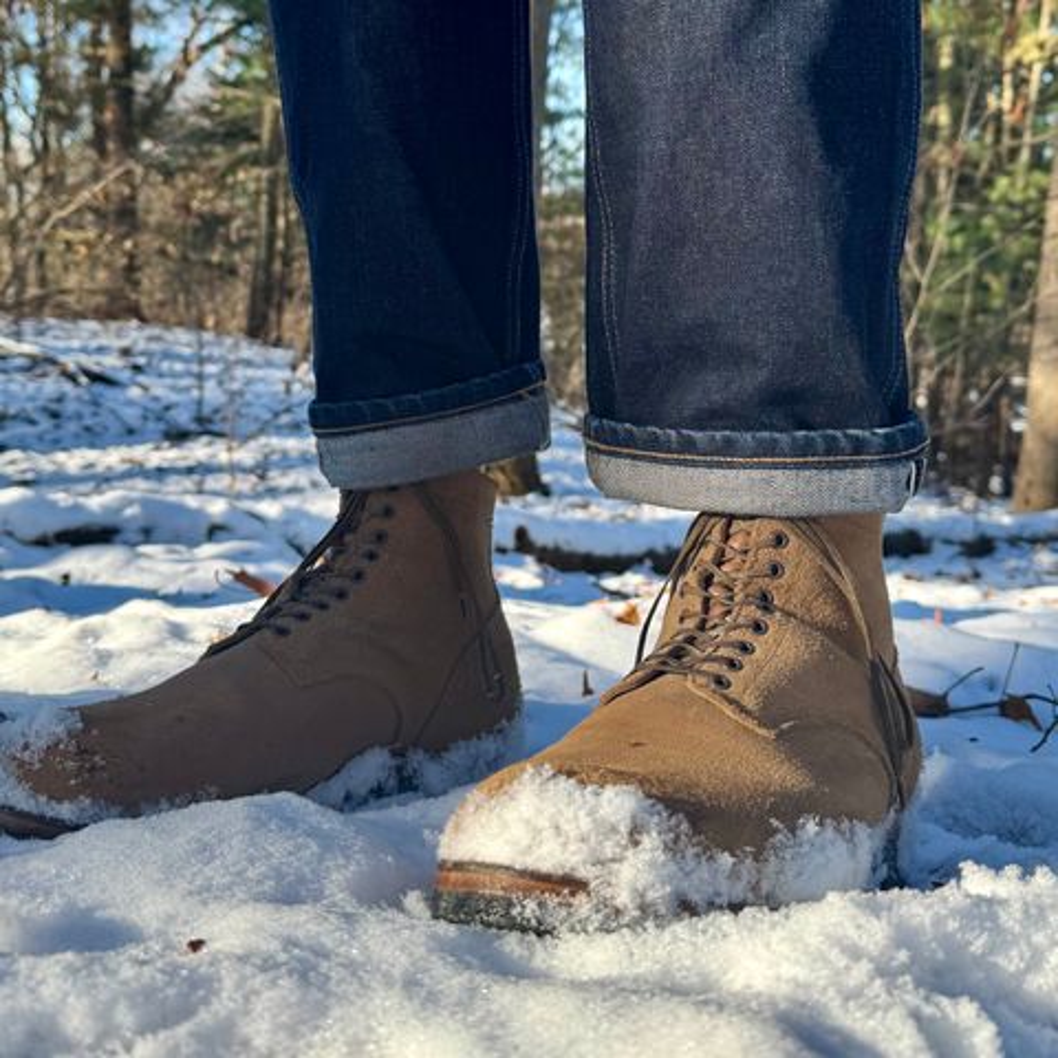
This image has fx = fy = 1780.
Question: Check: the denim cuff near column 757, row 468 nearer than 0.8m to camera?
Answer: No

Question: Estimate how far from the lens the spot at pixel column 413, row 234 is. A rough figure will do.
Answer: 1.20m or so.

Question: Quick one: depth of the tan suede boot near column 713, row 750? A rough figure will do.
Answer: Its depth is about 0.98m.

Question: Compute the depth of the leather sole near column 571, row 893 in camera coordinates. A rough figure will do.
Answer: It's roughly 0.91m from the lens.

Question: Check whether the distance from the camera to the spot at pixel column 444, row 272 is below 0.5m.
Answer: No

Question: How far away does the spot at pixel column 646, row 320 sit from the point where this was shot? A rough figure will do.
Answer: Somewhere near 1.08m.

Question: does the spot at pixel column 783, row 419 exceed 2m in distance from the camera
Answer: No

